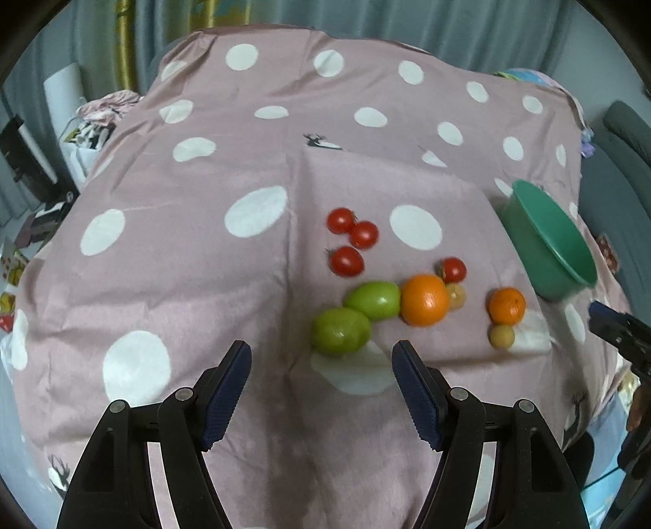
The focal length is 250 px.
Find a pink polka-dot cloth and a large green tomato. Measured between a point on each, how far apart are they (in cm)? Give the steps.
Pink polka-dot cloth: at (195, 241), depth: about 22.0 cm
Large green tomato: at (340, 331), depth: about 16.7 cm
Difference in the image plane: about 15.4 cm
Depth difference = 22.0 - 16.7 = 5.3 cm
Total distance = sqrt(difference in the image plane^2 + depth difference^2) = sqrt(15.4^2 + 5.3^2) = 16.3 cm
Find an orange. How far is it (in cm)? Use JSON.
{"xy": [423, 296], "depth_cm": 18.4}
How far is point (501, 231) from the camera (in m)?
0.265
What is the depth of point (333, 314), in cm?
17.5
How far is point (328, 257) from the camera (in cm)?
23.5
